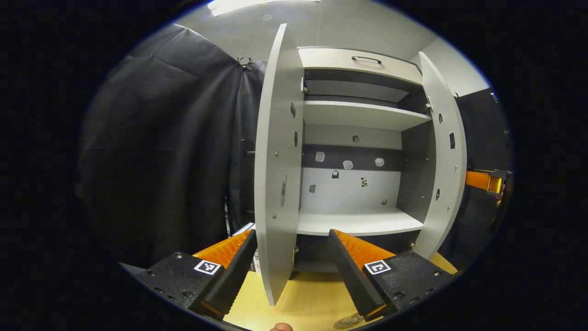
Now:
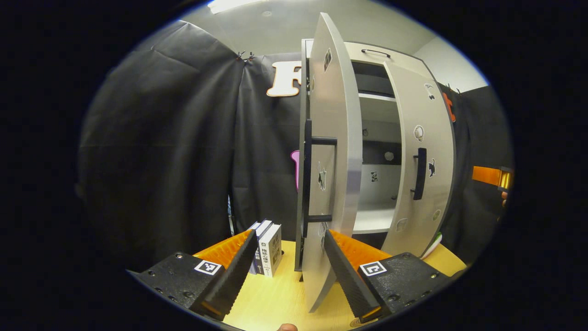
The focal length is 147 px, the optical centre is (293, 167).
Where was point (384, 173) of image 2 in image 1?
[376, 178]
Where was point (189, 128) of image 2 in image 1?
[188, 133]
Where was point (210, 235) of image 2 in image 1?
[209, 235]
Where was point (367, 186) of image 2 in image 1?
[358, 191]
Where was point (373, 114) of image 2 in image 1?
[366, 121]
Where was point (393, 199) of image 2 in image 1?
[384, 204]
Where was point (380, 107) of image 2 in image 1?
[371, 114]
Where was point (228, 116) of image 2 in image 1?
[226, 122]
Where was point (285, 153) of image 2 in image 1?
hidden
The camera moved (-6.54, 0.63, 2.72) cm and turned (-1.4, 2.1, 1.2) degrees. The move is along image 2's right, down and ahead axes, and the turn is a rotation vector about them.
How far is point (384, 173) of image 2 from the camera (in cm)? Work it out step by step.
In image 1: (376, 178)
Lens distortion: too large to triangulate
Estimated depth ≈ 60.3 cm
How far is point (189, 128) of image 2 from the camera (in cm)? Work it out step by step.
In image 1: (188, 133)
Lens distortion: too large to triangulate
Estimated depth ≈ 46.9 cm
